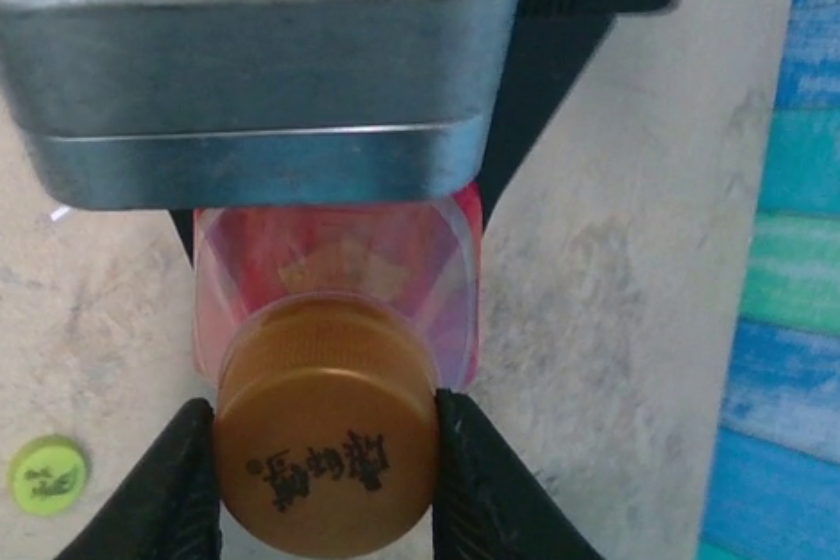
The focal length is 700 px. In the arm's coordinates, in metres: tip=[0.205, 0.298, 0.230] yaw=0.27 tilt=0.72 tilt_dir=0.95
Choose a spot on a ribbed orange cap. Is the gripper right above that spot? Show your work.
Ribbed orange cap: at (327, 458)
Where the gripper would land: (329, 431)
Error right in the picture ≈ -0.005 m
Error up in the picture ≈ 0.000 m
Picture right, in the arm's axes = (cos(yaw), sin(yaw)) = (cos(0.27), sin(0.27)) = (0.964, 0.267)
Picture up, in the arm's axes = (-sin(yaw), cos(yaw)) = (-0.267, 0.964)
Move = error right × picture right + error up × picture up = -0.005 × (0.964, 0.267) + 0.000 × (-0.267, 0.964) = (-0.005, -0.001) m
New position = tip + move = (0.205, 0.298) + (-0.005, -0.001) = (0.200, 0.297) m
Length of the move = √((-0.005)² + (-0.001)²) = 0.005 m
Lined up (within 0.02 m)? 0.005 < 0.02, so yes
